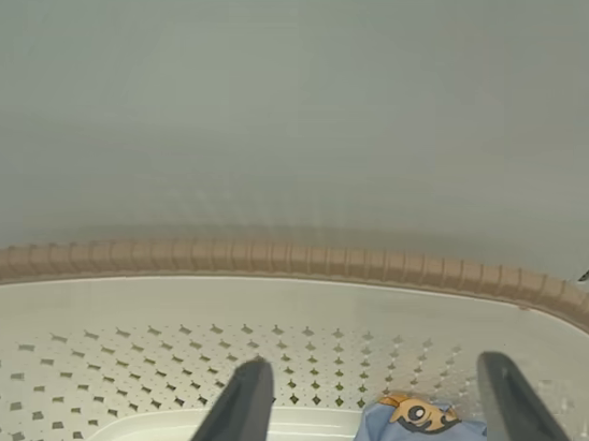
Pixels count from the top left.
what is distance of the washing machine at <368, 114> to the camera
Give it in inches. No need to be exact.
Roughly 6 in from the viewpoint.
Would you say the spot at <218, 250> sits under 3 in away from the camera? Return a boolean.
false
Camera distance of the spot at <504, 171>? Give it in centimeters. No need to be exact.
It's about 16 cm away.
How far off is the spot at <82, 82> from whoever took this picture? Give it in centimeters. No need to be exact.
The depth is 14 cm.
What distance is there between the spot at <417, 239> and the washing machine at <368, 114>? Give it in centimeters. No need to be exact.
Approximately 8 cm.
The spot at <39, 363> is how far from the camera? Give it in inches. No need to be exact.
Maybe 8 in.
